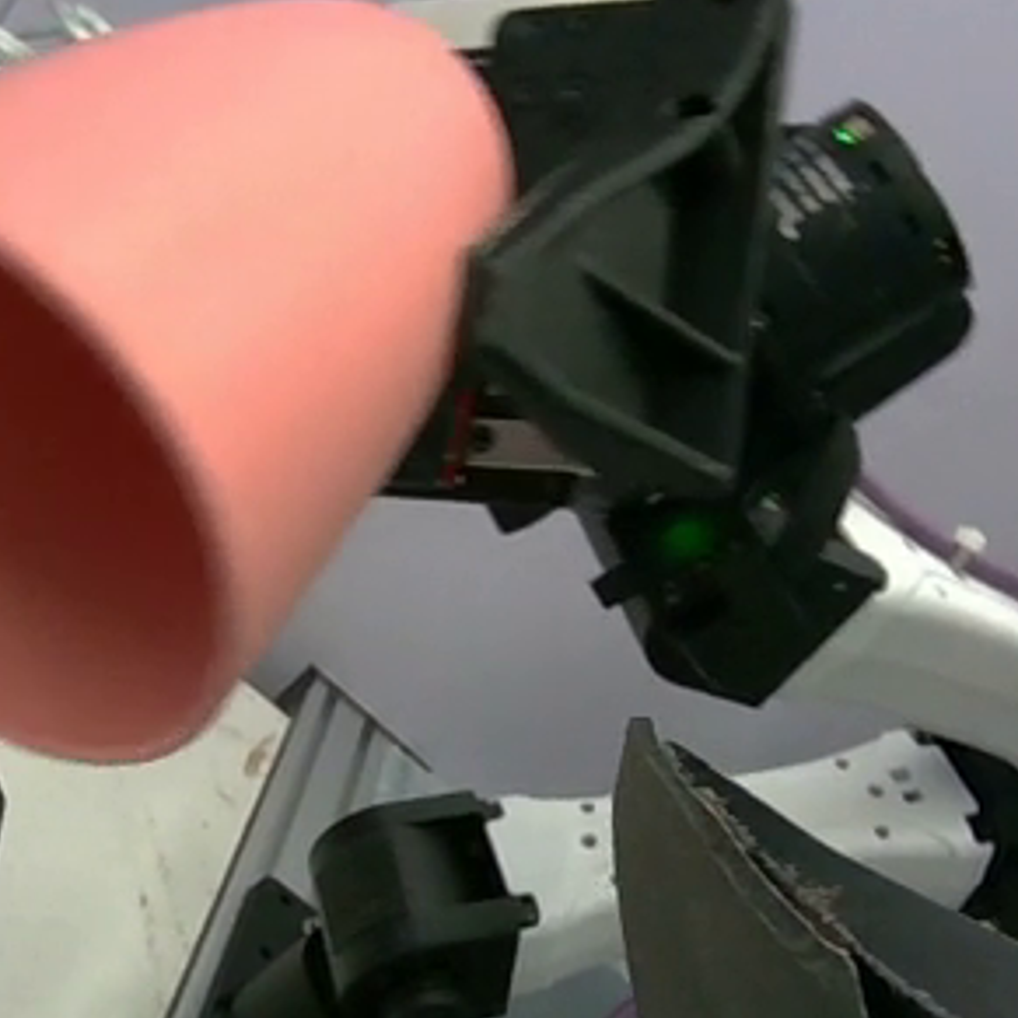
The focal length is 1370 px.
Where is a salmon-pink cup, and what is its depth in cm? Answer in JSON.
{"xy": [152, 229], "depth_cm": 14.3}
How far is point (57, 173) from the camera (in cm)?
14.1
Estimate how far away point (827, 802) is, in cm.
53.5
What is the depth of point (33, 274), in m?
0.132
